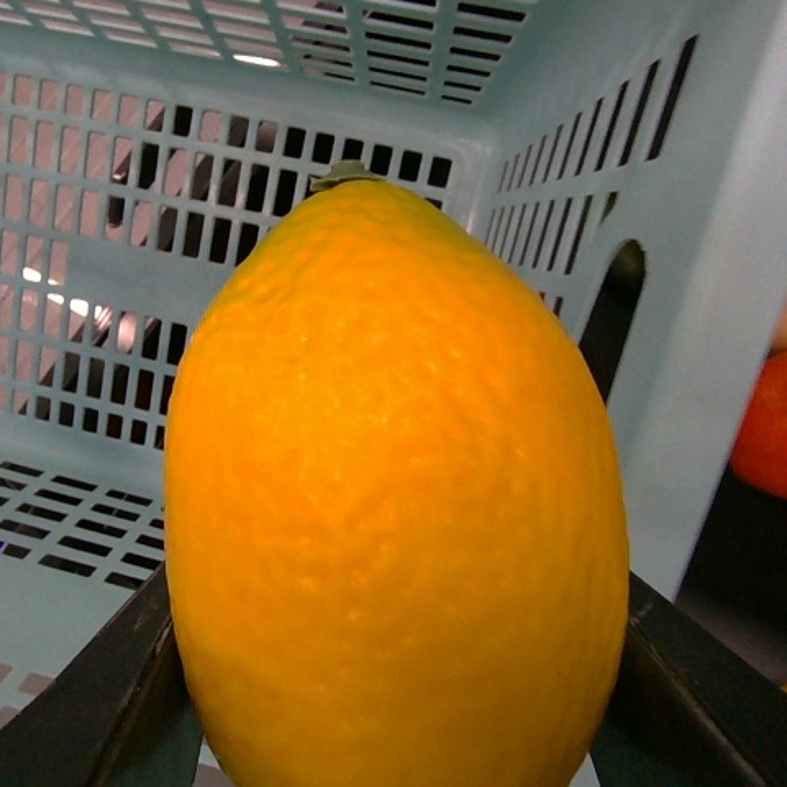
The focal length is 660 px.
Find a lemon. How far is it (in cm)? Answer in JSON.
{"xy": [399, 558], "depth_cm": 6.1}
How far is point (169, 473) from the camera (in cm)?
7.5
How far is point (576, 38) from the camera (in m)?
0.188
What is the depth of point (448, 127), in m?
0.298
